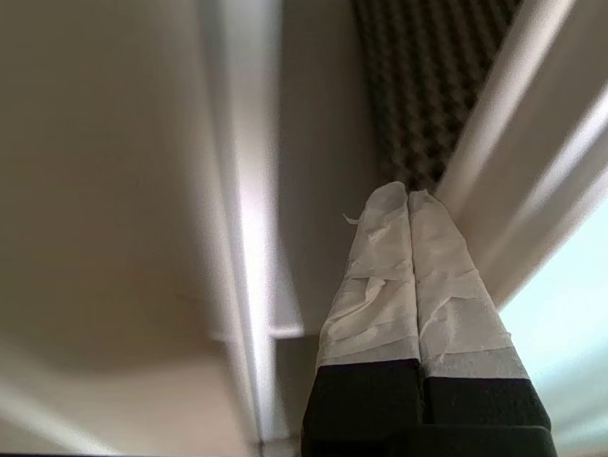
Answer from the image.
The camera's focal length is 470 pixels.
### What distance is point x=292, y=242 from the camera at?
43.2 centimetres

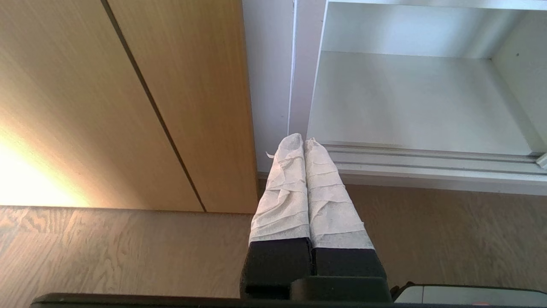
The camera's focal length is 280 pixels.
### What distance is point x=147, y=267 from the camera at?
72.7 centimetres

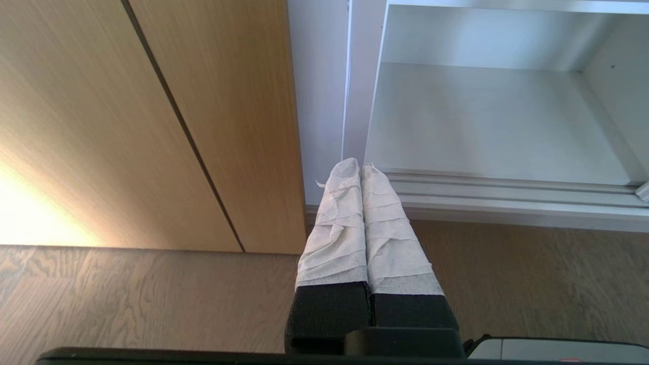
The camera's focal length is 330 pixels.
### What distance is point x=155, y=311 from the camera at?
73.6 centimetres

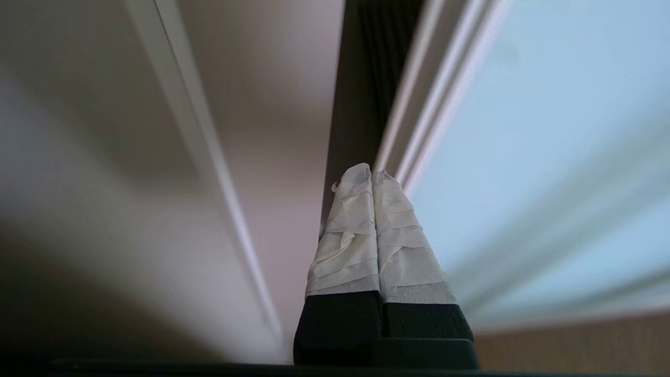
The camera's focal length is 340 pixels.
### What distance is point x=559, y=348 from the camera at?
95.8 centimetres

